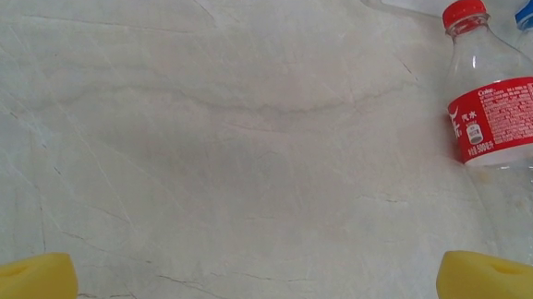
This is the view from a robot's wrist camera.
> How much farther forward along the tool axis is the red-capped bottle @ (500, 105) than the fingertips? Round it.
Depth-wise, along the approach, the red-capped bottle @ (500, 105) lies in front of the fingers by 15 centimetres.
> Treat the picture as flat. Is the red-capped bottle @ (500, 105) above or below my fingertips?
The red-capped bottle @ (500, 105) appears above the fingertips in the picture.
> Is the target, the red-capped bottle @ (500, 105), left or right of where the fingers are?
The side of the gripper that the red-capped bottle @ (500, 105) is on is the right.
